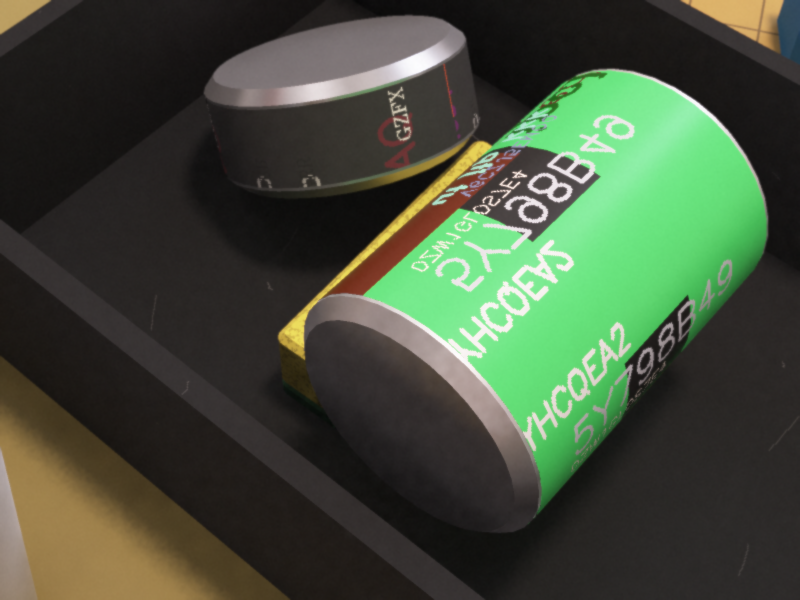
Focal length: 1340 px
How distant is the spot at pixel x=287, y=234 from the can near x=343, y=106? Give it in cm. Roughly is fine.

About 7 cm.

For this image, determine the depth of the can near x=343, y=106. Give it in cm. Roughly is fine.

About 39 cm.

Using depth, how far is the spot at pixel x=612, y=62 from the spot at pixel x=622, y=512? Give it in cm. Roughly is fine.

About 15 cm.

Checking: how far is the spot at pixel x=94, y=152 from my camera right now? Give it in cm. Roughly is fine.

About 45 cm.

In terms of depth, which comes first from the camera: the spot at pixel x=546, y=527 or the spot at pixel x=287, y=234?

The spot at pixel x=546, y=527.

